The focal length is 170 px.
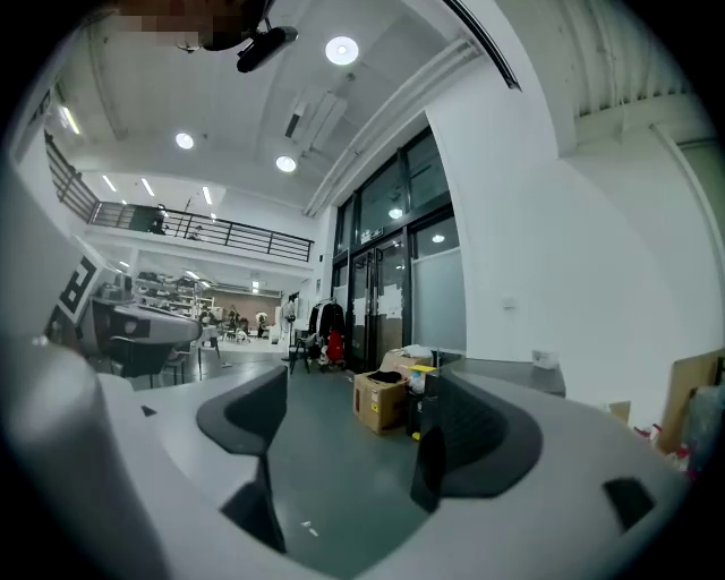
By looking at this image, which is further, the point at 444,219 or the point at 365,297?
the point at 365,297

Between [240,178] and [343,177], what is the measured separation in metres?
3.44

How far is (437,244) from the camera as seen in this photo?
2252 millimetres

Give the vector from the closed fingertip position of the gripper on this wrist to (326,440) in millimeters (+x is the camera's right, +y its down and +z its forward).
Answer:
(-295, 1247, 1037)

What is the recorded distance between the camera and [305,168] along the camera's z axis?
4601 millimetres

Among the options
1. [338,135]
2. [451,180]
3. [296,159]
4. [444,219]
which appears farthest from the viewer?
[296,159]

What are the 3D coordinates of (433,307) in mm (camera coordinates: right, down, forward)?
(927, 266, 2120)

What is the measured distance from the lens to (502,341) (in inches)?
43.81

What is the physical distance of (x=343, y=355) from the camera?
347.3cm

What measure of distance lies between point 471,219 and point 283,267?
511.9cm

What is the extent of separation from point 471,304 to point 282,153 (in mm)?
6060

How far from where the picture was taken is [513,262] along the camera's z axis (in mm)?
1112

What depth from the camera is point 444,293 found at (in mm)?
2009

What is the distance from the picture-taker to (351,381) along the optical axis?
2.72 metres

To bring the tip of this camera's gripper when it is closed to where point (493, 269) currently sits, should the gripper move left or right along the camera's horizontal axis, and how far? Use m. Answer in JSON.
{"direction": "right", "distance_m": 1.137}

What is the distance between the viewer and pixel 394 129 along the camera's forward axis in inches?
107.90

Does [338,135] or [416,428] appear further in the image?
[338,135]

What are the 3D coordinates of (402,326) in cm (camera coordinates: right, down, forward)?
(58.6, 57.6, 239.8)

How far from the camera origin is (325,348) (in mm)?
3226

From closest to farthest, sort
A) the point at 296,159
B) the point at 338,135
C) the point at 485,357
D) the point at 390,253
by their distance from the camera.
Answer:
the point at 485,357 → the point at 390,253 → the point at 338,135 → the point at 296,159

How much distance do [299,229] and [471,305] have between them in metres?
5.84

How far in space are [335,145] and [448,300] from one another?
4.76m

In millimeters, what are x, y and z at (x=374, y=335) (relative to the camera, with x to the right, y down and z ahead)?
(213, 864, 2944)

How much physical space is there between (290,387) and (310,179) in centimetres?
594.7

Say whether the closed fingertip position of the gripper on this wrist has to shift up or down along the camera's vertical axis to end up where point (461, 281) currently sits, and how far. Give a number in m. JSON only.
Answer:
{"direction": "up", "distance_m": 0.120}

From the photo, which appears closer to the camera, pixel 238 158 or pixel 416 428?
pixel 416 428

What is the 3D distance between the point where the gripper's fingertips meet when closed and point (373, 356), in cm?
301.9
